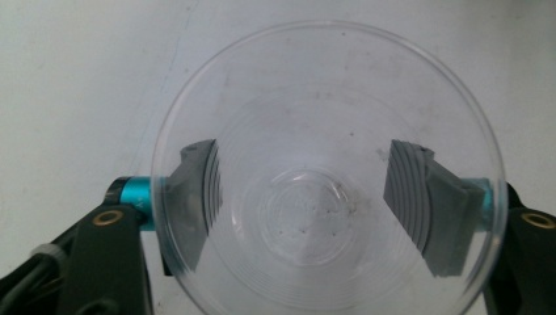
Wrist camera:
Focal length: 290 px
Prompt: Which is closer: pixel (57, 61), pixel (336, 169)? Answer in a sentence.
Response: That's pixel (336, 169).

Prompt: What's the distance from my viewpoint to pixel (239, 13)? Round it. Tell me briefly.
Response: Depth: 0.19 m.

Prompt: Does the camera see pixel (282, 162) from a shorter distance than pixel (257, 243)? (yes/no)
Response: No.

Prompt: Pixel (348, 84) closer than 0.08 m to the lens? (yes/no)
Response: No.

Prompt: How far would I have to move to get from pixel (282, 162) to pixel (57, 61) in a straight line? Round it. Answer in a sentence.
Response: It comes to 0.17 m.

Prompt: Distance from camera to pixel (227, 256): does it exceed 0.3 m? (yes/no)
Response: No.

